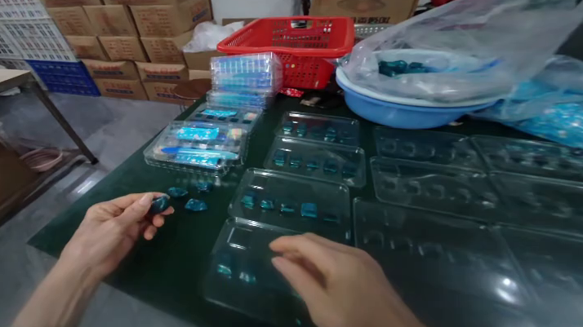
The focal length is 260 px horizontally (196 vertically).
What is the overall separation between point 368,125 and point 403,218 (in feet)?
0.826

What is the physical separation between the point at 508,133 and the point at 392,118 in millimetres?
214

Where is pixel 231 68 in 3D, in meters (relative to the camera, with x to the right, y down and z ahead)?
(-0.124, -0.277, 0.517)

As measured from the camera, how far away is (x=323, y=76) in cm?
66.1

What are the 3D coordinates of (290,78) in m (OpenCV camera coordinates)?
(0.004, -0.284, 0.628)

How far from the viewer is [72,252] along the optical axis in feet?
0.768

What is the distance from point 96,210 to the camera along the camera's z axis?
10.39 inches

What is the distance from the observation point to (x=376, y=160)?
1.618 feet

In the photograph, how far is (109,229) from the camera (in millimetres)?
251

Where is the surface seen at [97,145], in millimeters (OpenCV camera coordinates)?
(-1255, -121, 1476)

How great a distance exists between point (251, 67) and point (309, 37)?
0.757 metres

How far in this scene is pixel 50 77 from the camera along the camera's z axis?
71.05 inches

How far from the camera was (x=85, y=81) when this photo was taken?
1.798m

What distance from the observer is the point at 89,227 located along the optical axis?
0.813 ft

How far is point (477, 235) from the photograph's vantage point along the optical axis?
409 millimetres
